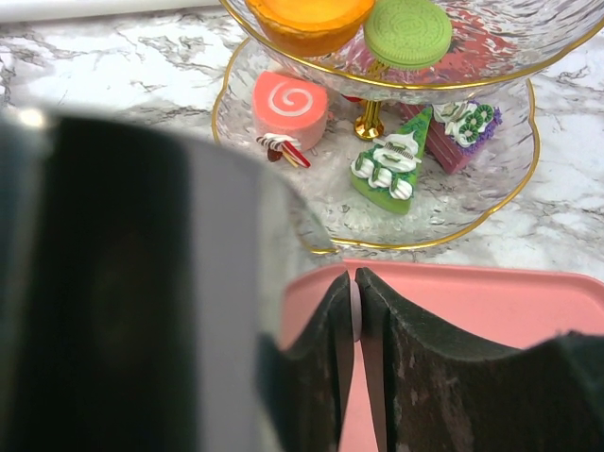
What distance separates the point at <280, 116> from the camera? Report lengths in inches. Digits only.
10.6
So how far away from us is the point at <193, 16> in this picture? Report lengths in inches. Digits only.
14.8
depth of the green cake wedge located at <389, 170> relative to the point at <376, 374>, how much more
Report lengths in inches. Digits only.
5.6
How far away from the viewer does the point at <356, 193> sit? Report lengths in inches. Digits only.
11.2
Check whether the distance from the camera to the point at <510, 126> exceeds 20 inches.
No
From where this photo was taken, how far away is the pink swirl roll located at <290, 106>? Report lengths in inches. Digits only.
10.7
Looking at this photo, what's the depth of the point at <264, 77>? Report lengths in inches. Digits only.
11.2
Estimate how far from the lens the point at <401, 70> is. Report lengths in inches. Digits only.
7.4
